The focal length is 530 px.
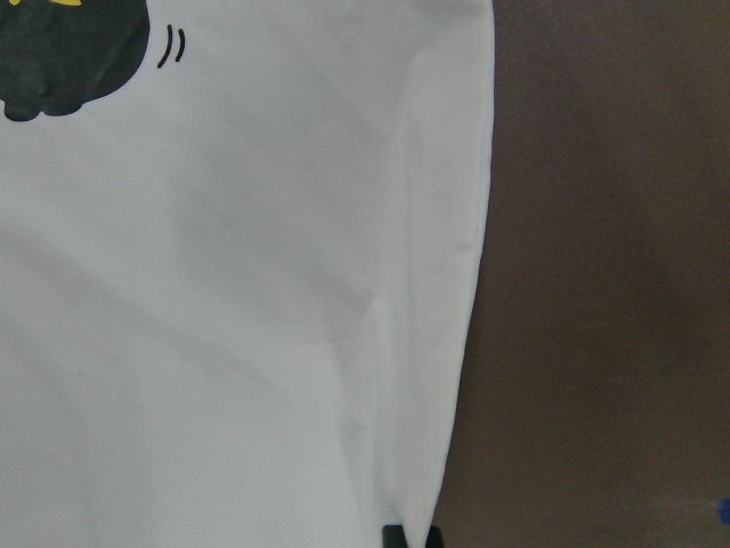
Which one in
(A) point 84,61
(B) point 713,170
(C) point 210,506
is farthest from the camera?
(A) point 84,61

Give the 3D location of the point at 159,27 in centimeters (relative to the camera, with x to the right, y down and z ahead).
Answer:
(-10.4, -12.3, 26.5)

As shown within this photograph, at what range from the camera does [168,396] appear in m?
0.259

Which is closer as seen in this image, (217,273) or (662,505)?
(662,505)

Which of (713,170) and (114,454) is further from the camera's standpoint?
(114,454)

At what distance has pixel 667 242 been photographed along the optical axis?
21.5cm

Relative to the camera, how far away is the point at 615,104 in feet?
0.725

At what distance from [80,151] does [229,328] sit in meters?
0.123

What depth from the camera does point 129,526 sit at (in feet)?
0.860

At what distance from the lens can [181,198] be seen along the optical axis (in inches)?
10.22

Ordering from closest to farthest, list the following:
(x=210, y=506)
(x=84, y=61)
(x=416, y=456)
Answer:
(x=416, y=456) → (x=210, y=506) → (x=84, y=61)

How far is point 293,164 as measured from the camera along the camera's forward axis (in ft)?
0.815

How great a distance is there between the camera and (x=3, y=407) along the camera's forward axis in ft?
0.913

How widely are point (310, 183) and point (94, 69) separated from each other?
134 mm

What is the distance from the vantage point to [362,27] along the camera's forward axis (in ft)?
0.796

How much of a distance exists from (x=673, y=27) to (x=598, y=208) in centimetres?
8.0

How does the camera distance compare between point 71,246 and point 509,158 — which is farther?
point 71,246

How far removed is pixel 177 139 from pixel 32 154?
0.086m

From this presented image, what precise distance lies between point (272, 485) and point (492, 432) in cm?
10.5

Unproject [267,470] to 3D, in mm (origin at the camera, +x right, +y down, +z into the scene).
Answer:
(-47, 93, 248)

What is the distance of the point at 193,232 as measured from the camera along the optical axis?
0.846ft

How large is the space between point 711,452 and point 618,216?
10.1 cm

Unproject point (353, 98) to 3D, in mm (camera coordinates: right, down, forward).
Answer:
(-6, -80, 243)
